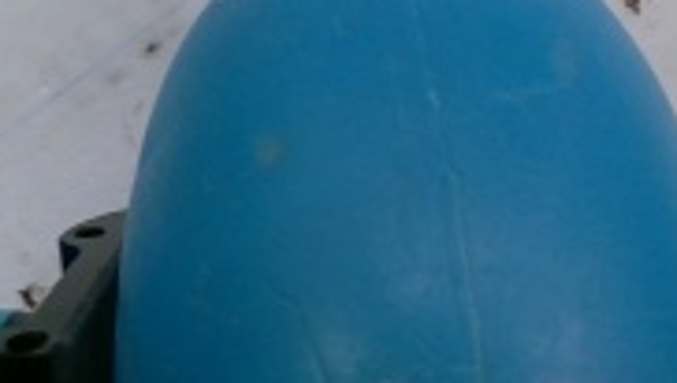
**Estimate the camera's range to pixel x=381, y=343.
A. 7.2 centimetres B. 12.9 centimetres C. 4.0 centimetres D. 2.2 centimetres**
A.

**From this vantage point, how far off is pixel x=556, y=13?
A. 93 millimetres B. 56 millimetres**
A.

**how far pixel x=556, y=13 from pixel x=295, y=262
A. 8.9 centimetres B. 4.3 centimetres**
B.

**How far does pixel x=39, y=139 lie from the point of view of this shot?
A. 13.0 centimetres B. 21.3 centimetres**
B.

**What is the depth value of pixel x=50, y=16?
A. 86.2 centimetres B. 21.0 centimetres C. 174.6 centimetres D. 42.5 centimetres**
B.

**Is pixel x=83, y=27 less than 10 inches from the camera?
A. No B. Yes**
B.

